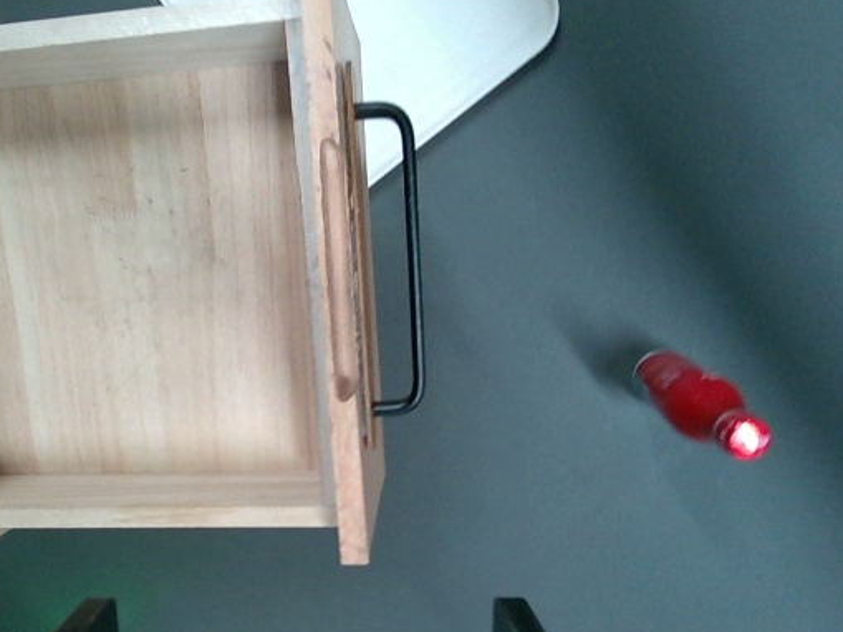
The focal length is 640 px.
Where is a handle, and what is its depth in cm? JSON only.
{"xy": [403, 406], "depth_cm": 36.4}
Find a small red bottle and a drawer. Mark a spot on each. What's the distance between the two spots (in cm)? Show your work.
Small red bottle: pixel (698, 399), depth ~ 46.1 cm
Drawer: pixel (108, 207), depth ~ 42.5 cm
Gap in the image plane ~ 43.4 cm
Depth gap = 46.1 - 42.5 = 3.6 cm
Total distance = sqrt(gap in the image plane**2 + depth gap**2) = sqrt(43.4**2 + 3.6**2) = 43.5 cm
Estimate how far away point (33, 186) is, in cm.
42.9
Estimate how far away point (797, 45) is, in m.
0.512
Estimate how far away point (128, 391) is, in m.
0.449
